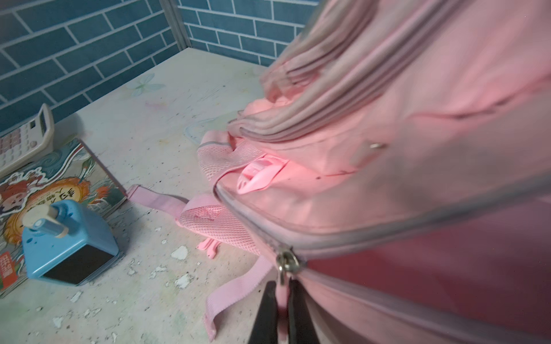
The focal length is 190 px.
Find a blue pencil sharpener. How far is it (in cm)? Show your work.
Position in the image: (69, 244)
Endpoints: (63, 200), (76, 285)
Span in the image = √((76 - 63)² + (285 - 200)²) = 86 px
True span ≈ 9.9 cm
Distance = focal length × true span / span in the image = 190 × 9.9 / 86 = 21.9 cm
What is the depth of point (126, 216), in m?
0.302
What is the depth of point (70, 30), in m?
0.468
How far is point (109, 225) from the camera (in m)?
0.295
